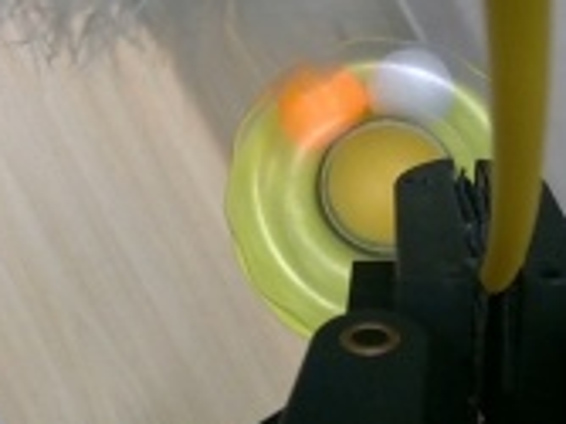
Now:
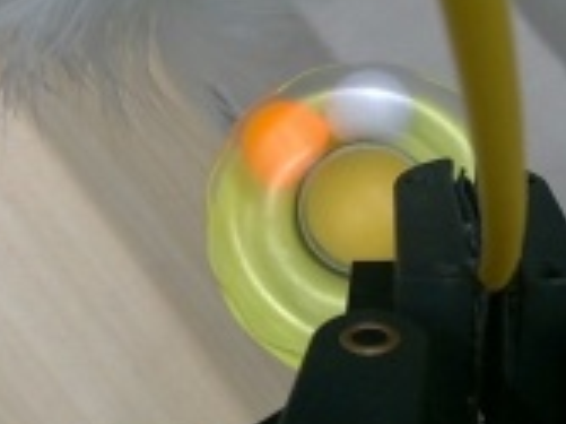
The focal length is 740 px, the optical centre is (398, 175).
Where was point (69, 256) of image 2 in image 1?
[190, 196]
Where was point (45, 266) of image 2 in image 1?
[166, 203]
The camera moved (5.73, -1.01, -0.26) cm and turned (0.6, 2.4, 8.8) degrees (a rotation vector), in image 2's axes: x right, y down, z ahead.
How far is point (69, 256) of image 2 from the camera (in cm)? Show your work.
In image 1: (190, 196)
Lens distortion: small
With the camera's turn undone = (190, 196) rotated by (-0.6, -2.4, -8.8) degrees = (162, 238)
Disparity in x = 162 - 69 = 93 px
Pixels from centre = 162 - 398 = -236 px
Depth = (focal length × move right - pixels from centre × move ahead) / disparity = (740 × 5.73 - (-236) × (-0.26)) / 93 = (4240.2 - 61.36) / 93 = 4178.84 / 93 = 44.9 cm
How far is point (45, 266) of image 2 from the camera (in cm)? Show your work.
In image 1: (166, 203)
Lens distortion: small
With the camera's turn undone = (166, 203) rotated by (-0.6, -2.4, -8.8) degrees = (139, 249)
Disparity in x = 139 - 45 = 94 px
Pixels from centre = 139 - 398 = -259 px
Depth = (focal length × move right - pixels from centre × move ahead) / disparity = (740 × 5.73 - (-259) × (-0.26)) / 94 = (4240.2 - 67.34) / 94 = 4172.86 / 94 = 44.4 cm
